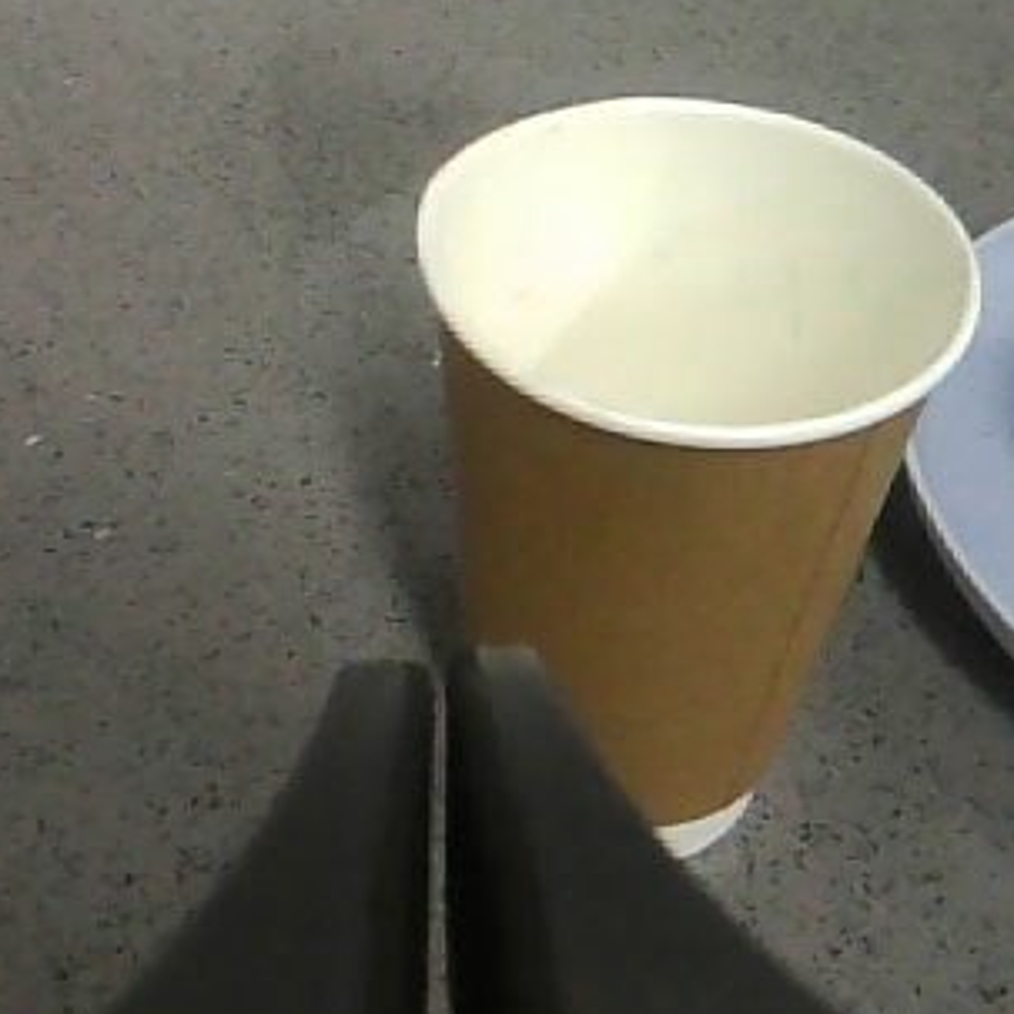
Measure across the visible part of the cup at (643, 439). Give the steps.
True size ≈ 7.6 cm
Edges: (438, 343), (865, 544)
Size in the image = √((865 − 438)² + (544 − 343)²) = 472 px
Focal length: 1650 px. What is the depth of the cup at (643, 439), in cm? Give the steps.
Distance from the camera = focal length × true size ÷ size in the image = 1650 × 7.6 ÷ 472 = 26.6 cm
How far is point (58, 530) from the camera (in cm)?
38.1
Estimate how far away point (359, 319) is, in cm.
43.9
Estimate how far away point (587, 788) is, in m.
0.095
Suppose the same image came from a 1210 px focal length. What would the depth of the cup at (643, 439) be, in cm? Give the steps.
Distance from the camera = focal length × true size ÷ size in the image = 1210 × 7.6 ÷ 472 = 19.5 cm
